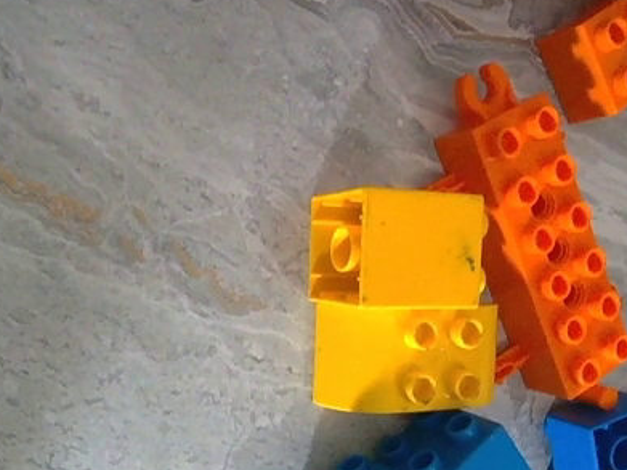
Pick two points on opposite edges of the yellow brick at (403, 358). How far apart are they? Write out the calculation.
True size ≈ 5.7 cm
Edge pixels: (313, 355), (494, 361)
Size in pixels = √((494 - 313)² + (361 - 355)²) = 181 px
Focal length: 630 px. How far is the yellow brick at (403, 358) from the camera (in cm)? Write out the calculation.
Depth = focal length · true size / size in pixels = 630 · 5.7 / 181 = 19.8 cm
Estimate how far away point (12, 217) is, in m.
0.163
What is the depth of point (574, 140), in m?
0.224
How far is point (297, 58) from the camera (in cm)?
18.6
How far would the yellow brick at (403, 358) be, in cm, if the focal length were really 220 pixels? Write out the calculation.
Depth = focal length · true size / size in pixels = 220 · 5.7 / 181 = 6.9 cm
